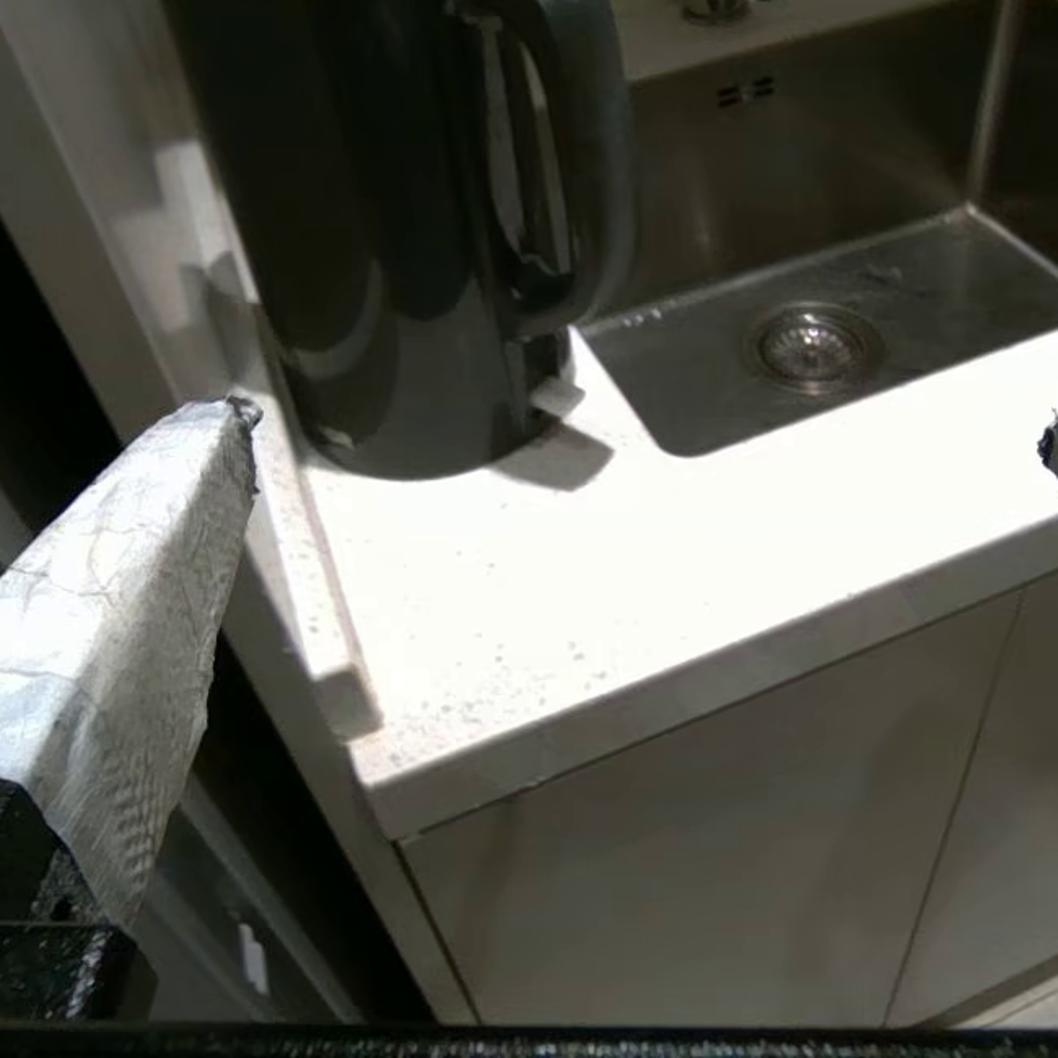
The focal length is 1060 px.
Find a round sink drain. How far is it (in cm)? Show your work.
Pixel: (816, 347)
Endpoints: (749, 349), (881, 349)
Span in the image = 881 - 749 = 132 px
Actual span: about 10.8 cm
Depth = focal length * actual span / span in the image = 1060 * 10.8 / 132 = 86.7 cm
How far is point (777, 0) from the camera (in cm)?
84.4
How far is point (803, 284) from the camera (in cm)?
94.0
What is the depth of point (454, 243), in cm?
41.2
